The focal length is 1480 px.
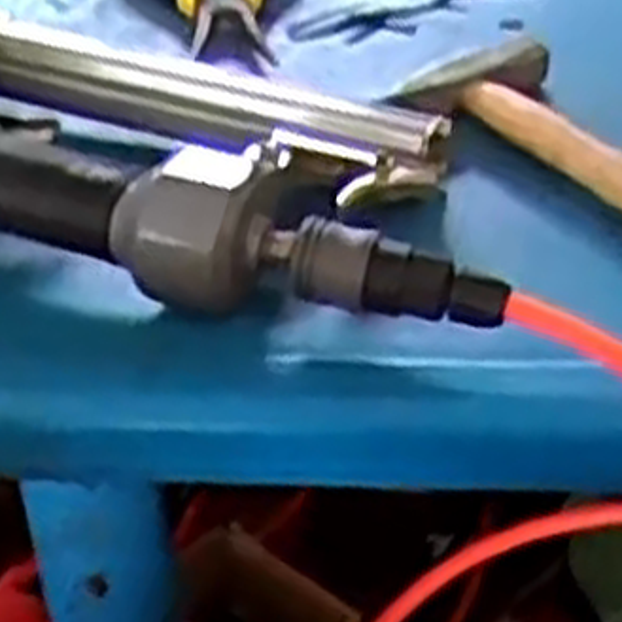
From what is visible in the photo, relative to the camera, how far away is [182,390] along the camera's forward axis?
1.643ft

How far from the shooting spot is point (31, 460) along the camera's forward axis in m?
0.502

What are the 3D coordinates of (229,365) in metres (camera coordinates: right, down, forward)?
(-0.028, 0.019, 0.504)

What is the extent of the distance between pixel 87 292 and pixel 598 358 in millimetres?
186

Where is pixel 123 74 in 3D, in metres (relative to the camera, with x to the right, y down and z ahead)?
(-0.077, -0.096, 0.612)

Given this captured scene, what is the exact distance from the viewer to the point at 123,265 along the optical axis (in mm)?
522

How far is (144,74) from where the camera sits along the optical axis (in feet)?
1.996

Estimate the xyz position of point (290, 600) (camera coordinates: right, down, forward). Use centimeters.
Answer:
(-1.4, 19.5, 99.1)

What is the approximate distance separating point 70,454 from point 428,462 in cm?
12.1

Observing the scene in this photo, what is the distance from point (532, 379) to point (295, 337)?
0.082 m

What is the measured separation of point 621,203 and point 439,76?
0.376 feet

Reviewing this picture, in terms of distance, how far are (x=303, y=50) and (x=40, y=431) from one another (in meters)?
0.270

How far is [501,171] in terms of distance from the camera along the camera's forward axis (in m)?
0.601

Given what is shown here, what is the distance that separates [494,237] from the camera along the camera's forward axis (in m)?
0.582

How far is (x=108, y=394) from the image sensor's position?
0.504 meters

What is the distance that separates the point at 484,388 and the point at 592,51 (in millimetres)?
290

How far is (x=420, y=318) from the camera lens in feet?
1.644

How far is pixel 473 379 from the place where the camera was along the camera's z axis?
1.642 feet
